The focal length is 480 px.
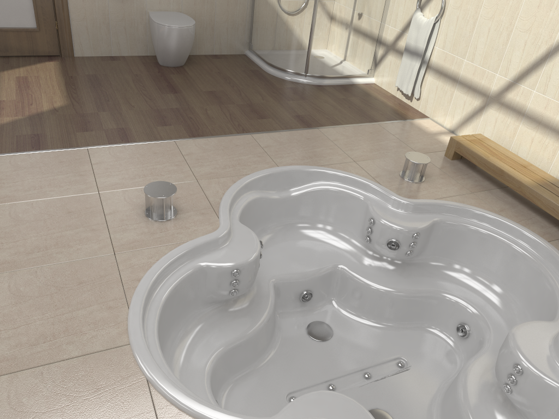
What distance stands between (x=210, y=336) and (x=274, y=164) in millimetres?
1091

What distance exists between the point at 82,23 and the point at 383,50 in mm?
2511

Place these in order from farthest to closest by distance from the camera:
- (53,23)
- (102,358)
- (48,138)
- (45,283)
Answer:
(53,23), (48,138), (45,283), (102,358)

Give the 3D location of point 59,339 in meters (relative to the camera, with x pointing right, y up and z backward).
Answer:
(-0.74, -0.44, -1.63)

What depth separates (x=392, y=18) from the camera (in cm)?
401

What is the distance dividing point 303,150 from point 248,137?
37 centimetres

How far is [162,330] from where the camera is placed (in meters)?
1.95

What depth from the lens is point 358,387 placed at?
2.37 meters

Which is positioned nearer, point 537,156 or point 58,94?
point 537,156

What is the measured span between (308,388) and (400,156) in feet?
5.15

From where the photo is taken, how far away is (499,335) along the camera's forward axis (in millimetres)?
2428

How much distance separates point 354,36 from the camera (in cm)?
404

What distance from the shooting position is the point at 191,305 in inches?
85.8

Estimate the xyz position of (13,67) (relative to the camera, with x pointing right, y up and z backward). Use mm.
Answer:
(-2021, 1076, -3677)

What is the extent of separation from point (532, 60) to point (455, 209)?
3.58 feet

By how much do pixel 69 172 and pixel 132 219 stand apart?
56 centimetres

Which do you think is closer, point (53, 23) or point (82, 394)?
point (82, 394)

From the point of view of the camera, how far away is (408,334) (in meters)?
2.70

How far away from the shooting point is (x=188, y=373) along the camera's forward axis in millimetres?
2034

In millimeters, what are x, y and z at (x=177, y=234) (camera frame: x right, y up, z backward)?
(-459, -112, -2181)

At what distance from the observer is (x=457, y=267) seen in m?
2.74

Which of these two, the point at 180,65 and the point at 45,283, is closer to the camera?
the point at 45,283

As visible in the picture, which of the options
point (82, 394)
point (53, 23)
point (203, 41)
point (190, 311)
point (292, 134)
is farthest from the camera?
point (203, 41)
